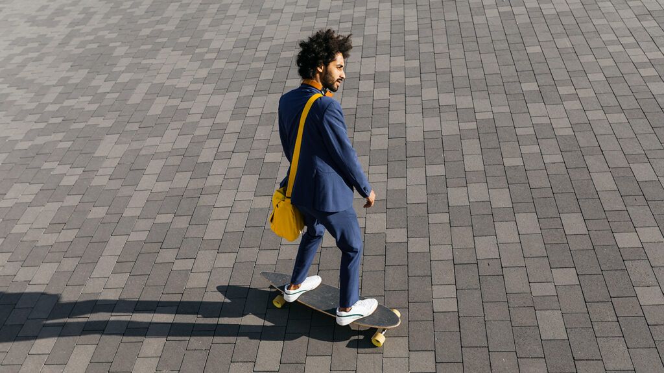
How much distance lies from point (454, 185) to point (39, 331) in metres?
3.95

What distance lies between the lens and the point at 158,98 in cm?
803

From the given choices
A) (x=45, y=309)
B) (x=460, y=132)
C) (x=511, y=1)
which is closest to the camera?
(x=45, y=309)

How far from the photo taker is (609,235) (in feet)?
16.8

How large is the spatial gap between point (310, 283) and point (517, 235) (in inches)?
74.0

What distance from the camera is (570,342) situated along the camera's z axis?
4.30 meters

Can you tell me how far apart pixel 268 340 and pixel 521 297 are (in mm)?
2000

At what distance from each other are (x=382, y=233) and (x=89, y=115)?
15.0 ft

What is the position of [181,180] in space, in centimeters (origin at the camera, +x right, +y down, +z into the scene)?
(-163, -7, 646)

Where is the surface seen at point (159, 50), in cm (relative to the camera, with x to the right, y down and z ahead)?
(-268, -211, 927)

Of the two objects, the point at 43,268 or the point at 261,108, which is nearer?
the point at 43,268

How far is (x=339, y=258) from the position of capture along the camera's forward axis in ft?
17.3

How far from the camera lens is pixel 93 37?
10.0 metres

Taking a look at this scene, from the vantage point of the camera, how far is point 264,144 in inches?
269

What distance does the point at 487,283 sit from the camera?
4844 mm

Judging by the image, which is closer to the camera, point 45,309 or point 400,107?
point 45,309

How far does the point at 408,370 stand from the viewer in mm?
4281

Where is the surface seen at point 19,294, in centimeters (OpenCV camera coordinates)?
(-280, 97, 536)

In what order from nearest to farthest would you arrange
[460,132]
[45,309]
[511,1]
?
1. [45,309]
2. [460,132]
3. [511,1]

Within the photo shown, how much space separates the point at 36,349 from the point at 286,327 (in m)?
2.03

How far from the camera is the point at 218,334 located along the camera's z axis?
15.5ft

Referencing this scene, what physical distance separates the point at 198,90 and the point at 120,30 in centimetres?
301
